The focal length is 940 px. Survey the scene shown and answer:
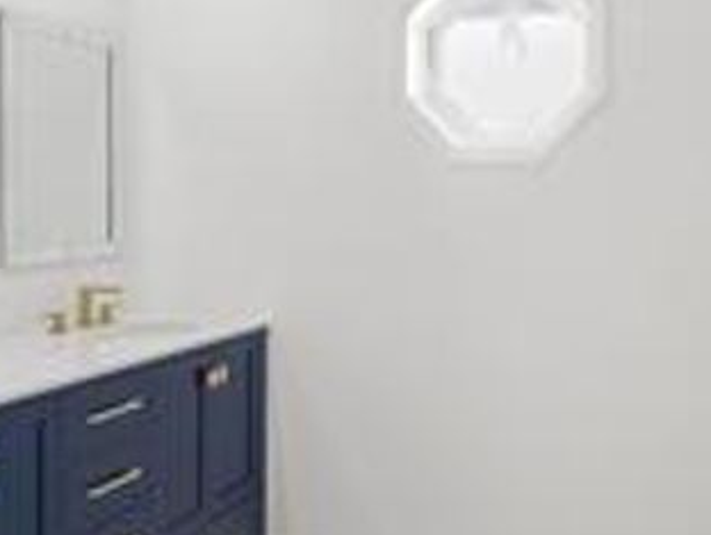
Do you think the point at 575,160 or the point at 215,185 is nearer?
the point at 575,160

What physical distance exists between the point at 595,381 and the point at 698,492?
42 cm

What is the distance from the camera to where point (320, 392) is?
3.11 meters

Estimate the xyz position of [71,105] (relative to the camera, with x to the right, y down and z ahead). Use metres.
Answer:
(-0.92, -0.53, 3.14)

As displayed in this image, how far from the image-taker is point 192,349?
2.75m

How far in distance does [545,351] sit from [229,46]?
148cm

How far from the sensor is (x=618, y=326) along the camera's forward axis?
269cm

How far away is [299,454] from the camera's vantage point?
3.16m

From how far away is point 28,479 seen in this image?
2.17 metres

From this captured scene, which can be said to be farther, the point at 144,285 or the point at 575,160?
the point at 144,285

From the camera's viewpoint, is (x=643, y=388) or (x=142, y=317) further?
(x=142, y=317)

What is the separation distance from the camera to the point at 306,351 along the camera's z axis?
3.12 meters

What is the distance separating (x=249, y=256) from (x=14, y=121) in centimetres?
84

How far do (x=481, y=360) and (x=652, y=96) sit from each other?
938 millimetres

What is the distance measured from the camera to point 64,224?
3128 mm

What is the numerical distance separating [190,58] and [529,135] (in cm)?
125

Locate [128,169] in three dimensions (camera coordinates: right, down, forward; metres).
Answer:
(-0.80, -0.35, 3.40)

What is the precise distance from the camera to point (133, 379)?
98.6 inches

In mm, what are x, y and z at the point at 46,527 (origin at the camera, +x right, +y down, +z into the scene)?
(-696, 587, 2229)

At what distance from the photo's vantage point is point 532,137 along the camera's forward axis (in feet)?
9.10

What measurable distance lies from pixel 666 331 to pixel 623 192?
1.36ft
